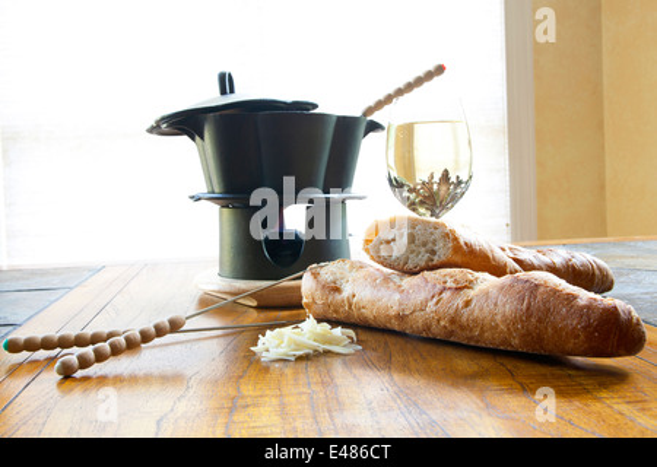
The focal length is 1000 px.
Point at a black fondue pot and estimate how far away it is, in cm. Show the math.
Location: (270, 162)
Endpoints: (221, 75), (320, 261)
Apparent size = √((320 - 221)² + (261 - 75)²) = 211 px
True size ≈ 24.5 cm
Distance from the camera = focal length × true size / apparent size = 1000 × 24.5 / 211 = 116.1 cm
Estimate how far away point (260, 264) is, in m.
1.17
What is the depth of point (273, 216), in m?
1.17
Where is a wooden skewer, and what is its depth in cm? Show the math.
Location: (137, 342)
Endpoints: (56, 365), (298, 321)
Apparent size = √((298 - 56)² + (365 - 321)²) = 246 px
True size ≈ 21.3 cm
Distance from the camera = focal length × true size / apparent size = 1000 × 21.3 / 246 = 86.6 cm
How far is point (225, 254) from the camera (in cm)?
120.3
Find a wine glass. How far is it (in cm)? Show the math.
Location: (428, 149)
Endpoints: (428, 216), (431, 82)
Apparent size = √((431 - 428)² + (216 - 82)²) = 134 px
True size ≈ 13.9 cm
Distance from the camera = focal length × true size / apparent size = 1000 × 13.9 / 134 = 103.7 cm
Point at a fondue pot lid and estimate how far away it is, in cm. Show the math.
Location: (228, 105)
Endpoints: (146, 130), (316, 104)
Apparent size = √((316 - 146)² + (130 - 104)²) = 172 px
True size ≈ 19.5 cm
Distance from the camera = focal length × true size / apparent size = 1000 × 19.5 / 172 = 113.4 cm
